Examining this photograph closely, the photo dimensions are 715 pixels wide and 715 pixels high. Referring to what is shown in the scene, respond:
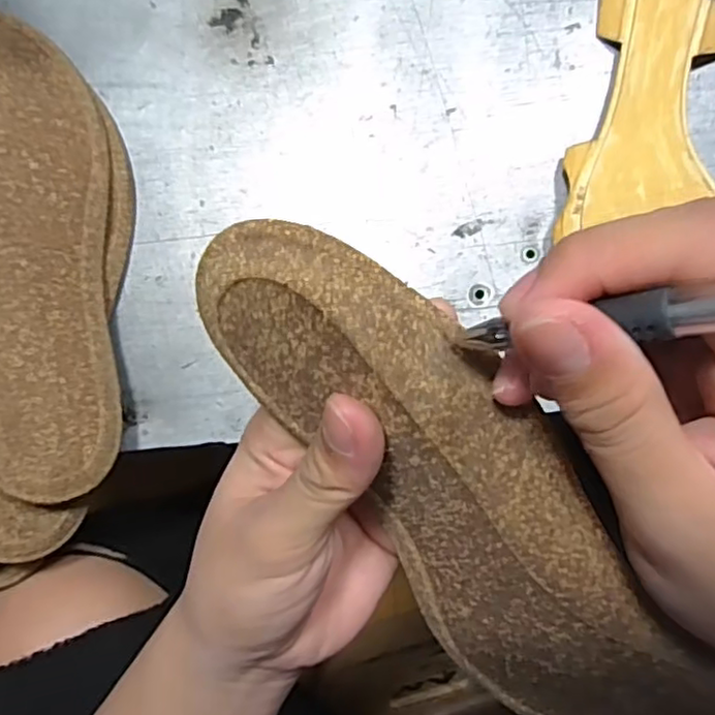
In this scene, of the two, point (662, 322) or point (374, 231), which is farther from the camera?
point (374, 231)

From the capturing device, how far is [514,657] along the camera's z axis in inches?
8.37

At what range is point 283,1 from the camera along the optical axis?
1.171 feet

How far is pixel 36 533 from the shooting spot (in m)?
0.32

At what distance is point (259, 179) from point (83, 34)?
4.75 inches

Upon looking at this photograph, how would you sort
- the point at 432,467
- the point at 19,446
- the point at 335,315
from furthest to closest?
the point at 19,446 > the point at 432,467 > the point at 335,315

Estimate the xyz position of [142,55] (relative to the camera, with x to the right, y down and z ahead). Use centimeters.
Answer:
(-11.3, -16.0, 36.0)

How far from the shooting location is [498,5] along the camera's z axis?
34.8 cm

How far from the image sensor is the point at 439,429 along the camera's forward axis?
173mm

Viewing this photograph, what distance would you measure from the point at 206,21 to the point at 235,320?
25.5cm

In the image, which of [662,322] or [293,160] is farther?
[293,160]

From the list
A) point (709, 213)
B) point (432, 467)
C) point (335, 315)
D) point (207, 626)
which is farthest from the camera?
point (207, 626)

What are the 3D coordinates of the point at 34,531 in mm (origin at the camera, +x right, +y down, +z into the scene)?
(-151, 82, 319)

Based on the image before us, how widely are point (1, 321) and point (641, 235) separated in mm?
291

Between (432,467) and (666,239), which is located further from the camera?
(432,467)

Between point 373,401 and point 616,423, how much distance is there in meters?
0.06

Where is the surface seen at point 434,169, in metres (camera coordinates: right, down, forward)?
(0.041, -0.098, 0.349)

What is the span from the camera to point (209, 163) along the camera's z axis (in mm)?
358

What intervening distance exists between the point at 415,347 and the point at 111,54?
0.29 metres

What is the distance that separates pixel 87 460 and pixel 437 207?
0.21m

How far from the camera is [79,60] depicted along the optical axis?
0.36 metres

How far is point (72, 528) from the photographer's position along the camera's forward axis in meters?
0.33

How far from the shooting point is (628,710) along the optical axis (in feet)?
0.72
